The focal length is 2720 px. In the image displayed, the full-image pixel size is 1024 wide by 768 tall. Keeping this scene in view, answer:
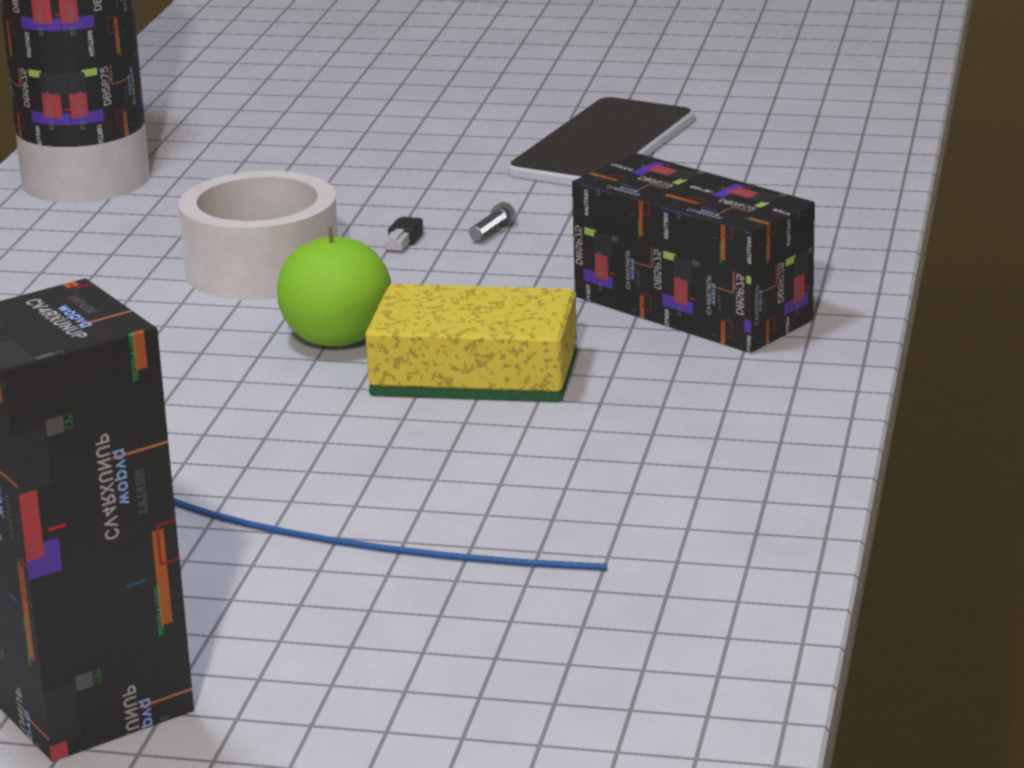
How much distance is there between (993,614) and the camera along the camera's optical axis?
2778 millimetres

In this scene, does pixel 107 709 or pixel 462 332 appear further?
pixel 462 332

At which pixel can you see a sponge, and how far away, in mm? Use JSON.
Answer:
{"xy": [472, 343], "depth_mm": 1522}

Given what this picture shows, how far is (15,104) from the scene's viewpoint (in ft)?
6.018

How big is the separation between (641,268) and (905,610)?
49.40 inches

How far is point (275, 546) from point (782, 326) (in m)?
0.369

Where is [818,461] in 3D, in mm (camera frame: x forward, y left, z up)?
(1454, -164, -41)

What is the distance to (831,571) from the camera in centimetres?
134.5

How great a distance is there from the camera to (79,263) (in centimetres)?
174.2

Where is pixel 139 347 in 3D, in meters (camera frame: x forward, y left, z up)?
(1.162, 0.159, 0.016)

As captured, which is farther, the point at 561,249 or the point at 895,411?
the point at 561,249

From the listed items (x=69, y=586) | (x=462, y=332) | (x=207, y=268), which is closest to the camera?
(x=69, y=586)

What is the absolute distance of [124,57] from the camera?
1820 millimetres

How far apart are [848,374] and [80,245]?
52.7 cm

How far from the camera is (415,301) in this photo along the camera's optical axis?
156.6cm

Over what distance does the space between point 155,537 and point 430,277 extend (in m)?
0.530

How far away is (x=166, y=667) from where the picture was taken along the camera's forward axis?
1228mm

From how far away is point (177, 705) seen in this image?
1.239 meters
